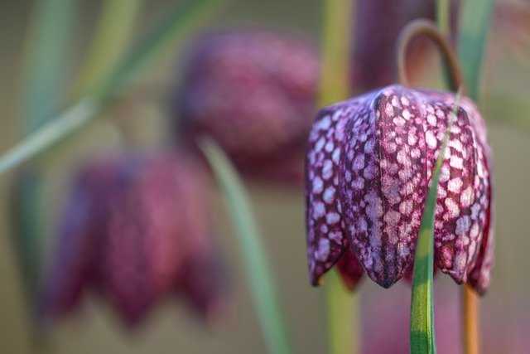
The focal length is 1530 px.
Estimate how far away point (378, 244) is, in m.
0.265
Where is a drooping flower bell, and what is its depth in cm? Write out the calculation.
Pixel: (395, 184)
Opposite edges: (375, 281), (435, 30)
Size in pixels = √((435 − 375)² + (281 − 30)²) = 258 px
Real size ≈ 4.5 cm
Distance = focal length × real size ÷ size in pixels = 1530 × 4.5 ÷ 258 = 26.7 cm
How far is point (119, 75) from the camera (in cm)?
36.7
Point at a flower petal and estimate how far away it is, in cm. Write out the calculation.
Pixel: (384, 182)
Opposite edges: (381, 285), (389, 86)
Size in pixels = √((389 − 381)² + (285 − 86)²) = 199 px
Real size ≈ 3.5 cm
Distance = focal length × real size ÷ size in pixels = 1530 × 3.5 ÷ 199 = 26.9 cm
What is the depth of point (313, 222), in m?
0.277
